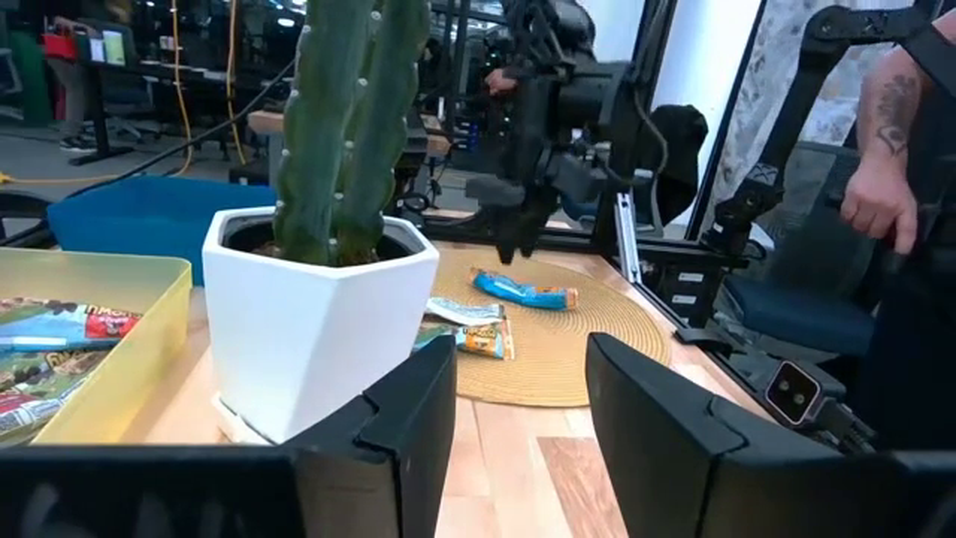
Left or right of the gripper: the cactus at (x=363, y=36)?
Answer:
left
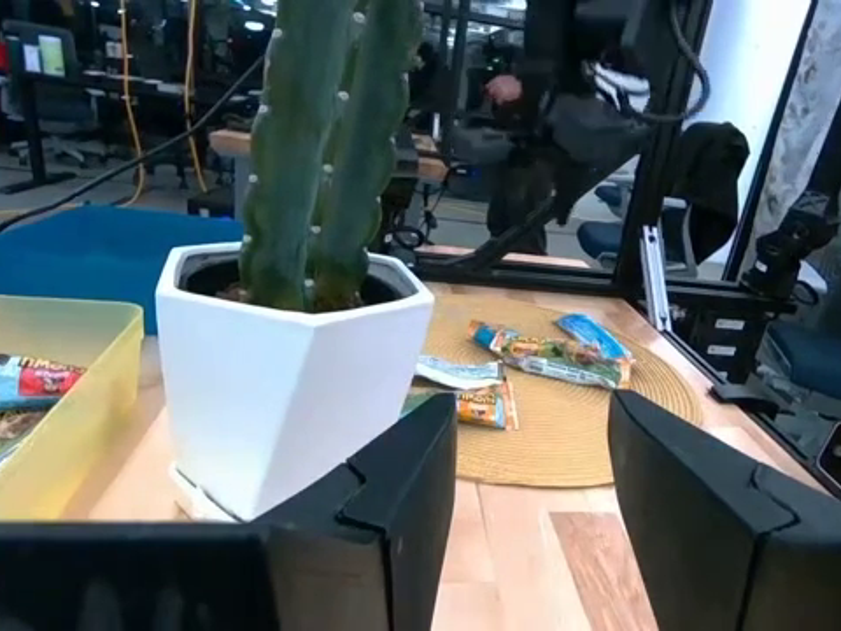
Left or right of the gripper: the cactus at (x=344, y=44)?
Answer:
left
